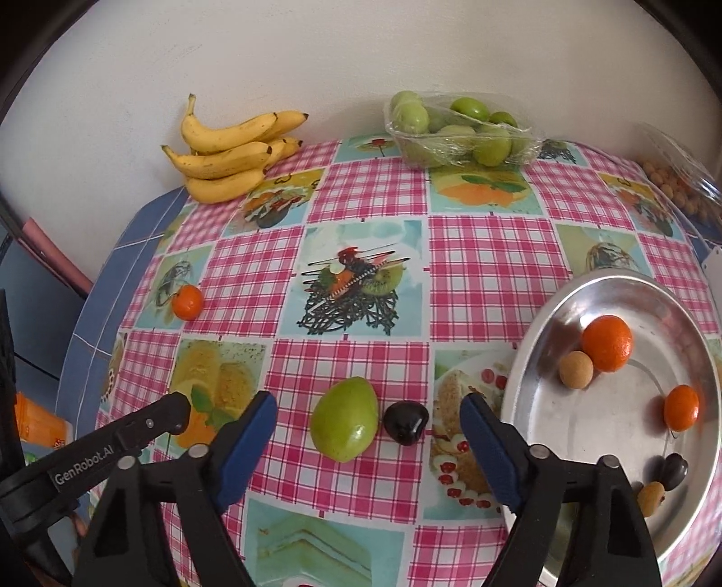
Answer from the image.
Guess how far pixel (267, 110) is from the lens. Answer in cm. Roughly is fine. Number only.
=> 32
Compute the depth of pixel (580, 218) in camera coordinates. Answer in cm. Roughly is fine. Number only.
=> 21
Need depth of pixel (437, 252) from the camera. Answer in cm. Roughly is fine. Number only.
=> 22
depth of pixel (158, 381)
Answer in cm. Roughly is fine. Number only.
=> 23
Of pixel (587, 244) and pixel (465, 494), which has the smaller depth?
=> pixel (465, 494)
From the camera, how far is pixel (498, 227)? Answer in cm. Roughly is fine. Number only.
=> 22
